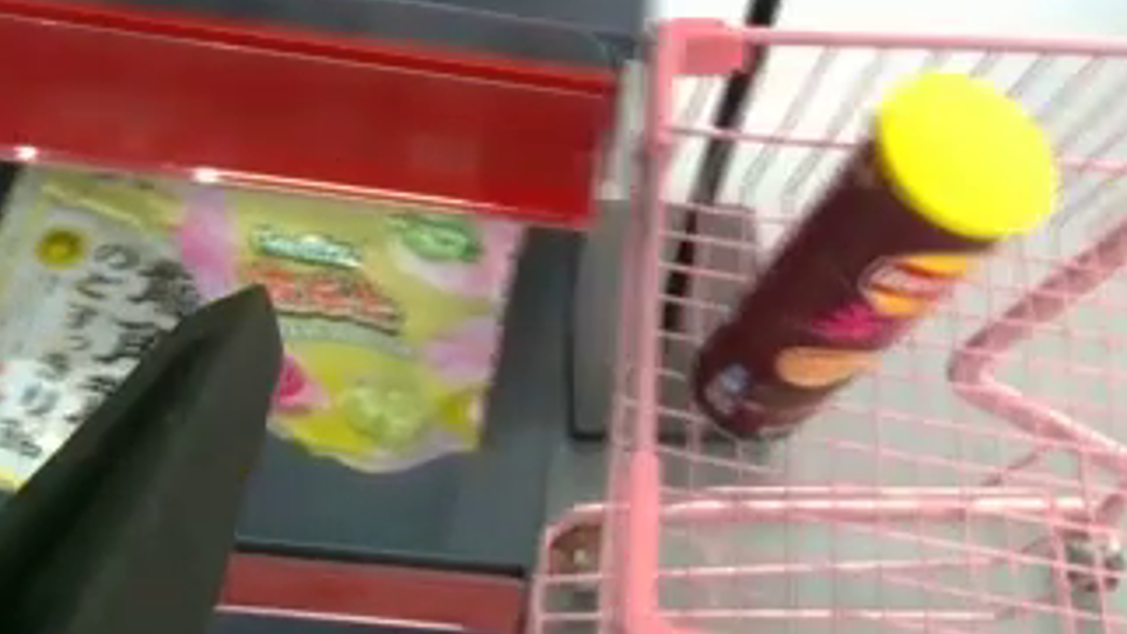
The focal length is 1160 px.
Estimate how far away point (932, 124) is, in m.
0.411
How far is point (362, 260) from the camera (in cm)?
51.8
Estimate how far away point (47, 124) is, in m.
0.256
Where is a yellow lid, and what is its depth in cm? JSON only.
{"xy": [967, 169], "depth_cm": 40.7}
